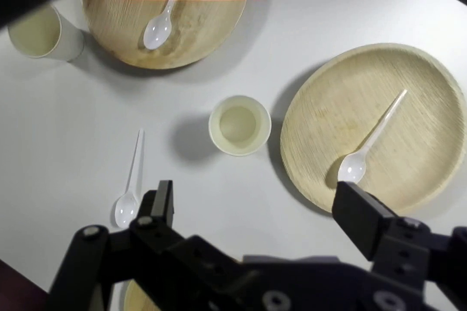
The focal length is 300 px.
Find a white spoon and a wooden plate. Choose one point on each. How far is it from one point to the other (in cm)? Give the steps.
White spoon: pixel (158, 27), depth ≈ 44.2 cm
Wooden plate: pixel (345, 96), depth ≈ 42.9 cm
Gap in the image plane ≈ 29.2 cm
Depth gap = 44.2 - 42.9 = 1.3 cm
Distance = √(gap in the image plane² + depth gap²) = √(29.2² + 1.3²) = 29.2 cm
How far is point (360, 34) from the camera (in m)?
0.422
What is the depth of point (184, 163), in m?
0.478
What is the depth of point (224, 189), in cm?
47.5
